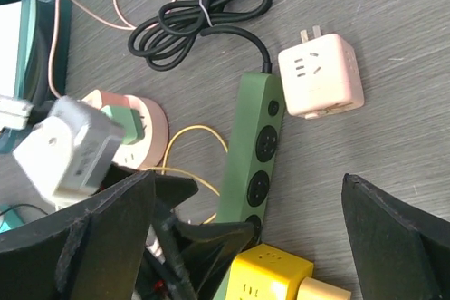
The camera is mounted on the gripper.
1. which way do i move the gripper sideways to get away from the white adapter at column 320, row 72?
Options: right | left
left
2. Measured from the yellow plug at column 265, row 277, is the white adapter up or down in the camera frame?
Options: up | down
up
3. Tell me if the gripper is on the right or left side of the yellow plug as shown in the photo.
Options: right | left
left
